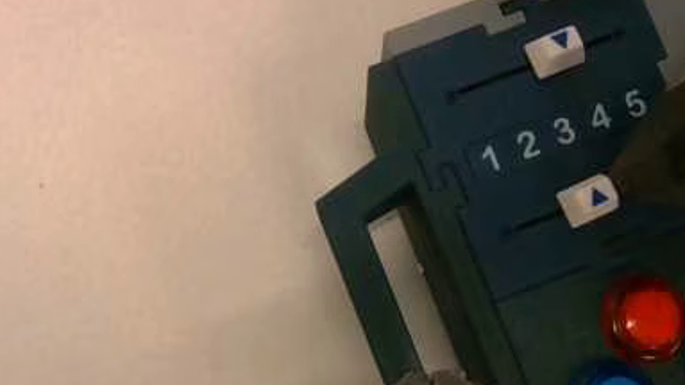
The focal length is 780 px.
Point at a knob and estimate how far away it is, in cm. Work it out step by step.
Location: (587, 201)
Endpoints: (562, 213), (615, 188)
Size in the image = √((615 - 562)² + (213 - 188)²) = 59 px
Physical size ≈ 2.1 cm
Depth = focal length × physical size / size in the image = 780 × 2.1 / 59 = 27.8 cm
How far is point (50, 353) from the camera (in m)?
0.363
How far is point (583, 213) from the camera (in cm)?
28.2
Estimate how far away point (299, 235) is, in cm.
37.4
